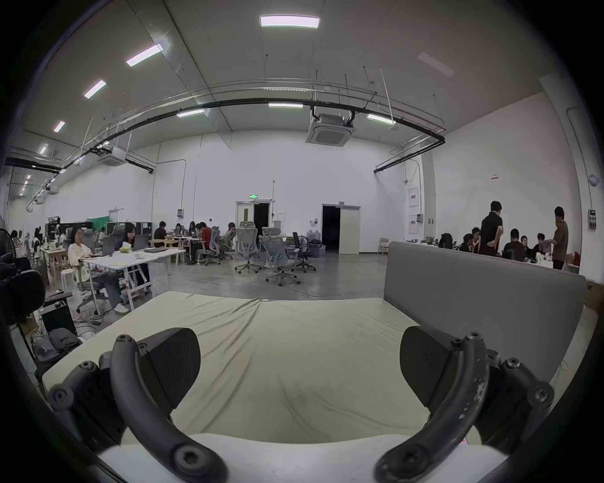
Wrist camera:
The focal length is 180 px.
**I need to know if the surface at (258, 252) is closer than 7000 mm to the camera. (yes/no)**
Yes.

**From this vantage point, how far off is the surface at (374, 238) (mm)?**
7580 mm.

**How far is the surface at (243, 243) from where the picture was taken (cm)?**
396.0 cm or so.

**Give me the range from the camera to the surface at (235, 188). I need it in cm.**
681.1 cm from the camera.

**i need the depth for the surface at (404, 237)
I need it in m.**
That's 7.690 m.

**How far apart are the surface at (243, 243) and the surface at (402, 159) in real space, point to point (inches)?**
230.4 in

